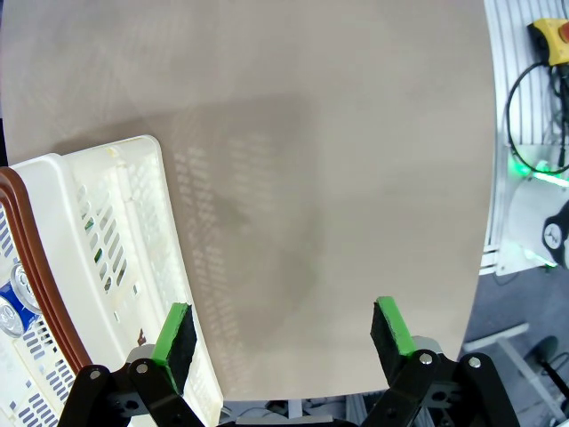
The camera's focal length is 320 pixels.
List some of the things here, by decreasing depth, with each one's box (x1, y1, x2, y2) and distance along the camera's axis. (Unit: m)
blue soda can: [0, 263, 41, 338]; 0.226 m
white plastic basket: [12, 136, 223, 425]; 0.201 m

